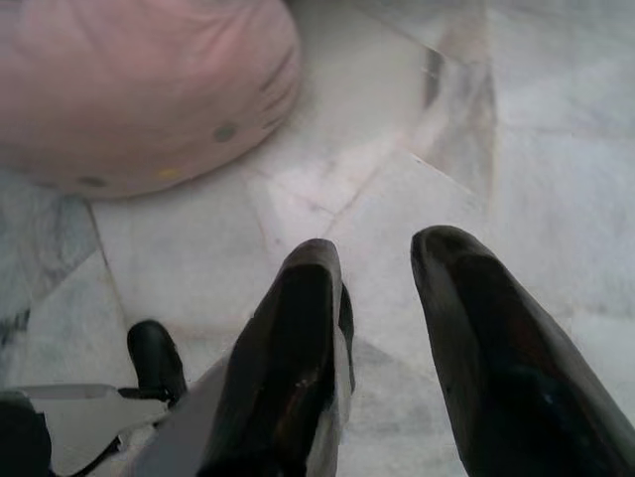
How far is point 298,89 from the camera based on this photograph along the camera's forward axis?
0.58 meters

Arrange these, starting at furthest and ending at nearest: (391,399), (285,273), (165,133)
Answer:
(391,399), (165,133), (285,273)

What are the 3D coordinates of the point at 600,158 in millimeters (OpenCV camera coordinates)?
(446, -118, 617)

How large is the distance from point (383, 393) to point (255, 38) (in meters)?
0.52

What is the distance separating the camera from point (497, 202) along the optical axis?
62.1cm

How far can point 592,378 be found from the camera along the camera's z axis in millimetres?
61

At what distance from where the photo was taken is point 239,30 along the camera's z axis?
1.328ft

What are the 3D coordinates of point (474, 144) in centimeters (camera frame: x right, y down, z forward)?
(25.1, -14.1, 62.6)

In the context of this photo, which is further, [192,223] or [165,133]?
[192,223]

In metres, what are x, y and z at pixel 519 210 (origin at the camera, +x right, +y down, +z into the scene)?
(0.319, -0.037, 0.619)

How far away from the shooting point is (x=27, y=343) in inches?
25.55

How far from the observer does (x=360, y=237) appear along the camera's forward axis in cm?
62.9

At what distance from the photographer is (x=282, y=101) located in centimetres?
55.4

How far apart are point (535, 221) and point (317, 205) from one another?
0.34 m

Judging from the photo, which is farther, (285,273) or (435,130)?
(435,130)

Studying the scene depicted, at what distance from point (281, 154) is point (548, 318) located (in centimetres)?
60.0

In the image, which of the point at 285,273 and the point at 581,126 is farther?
the point at 581,126

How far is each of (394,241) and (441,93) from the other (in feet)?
0.82

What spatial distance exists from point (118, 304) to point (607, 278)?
775 millimetres

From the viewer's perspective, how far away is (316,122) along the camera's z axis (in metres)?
0.64

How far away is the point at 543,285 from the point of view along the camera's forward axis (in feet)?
2.01

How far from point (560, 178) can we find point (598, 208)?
7.5 centimetres

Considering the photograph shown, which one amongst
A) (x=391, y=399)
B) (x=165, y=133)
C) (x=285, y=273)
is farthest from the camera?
(x=391, y=399)
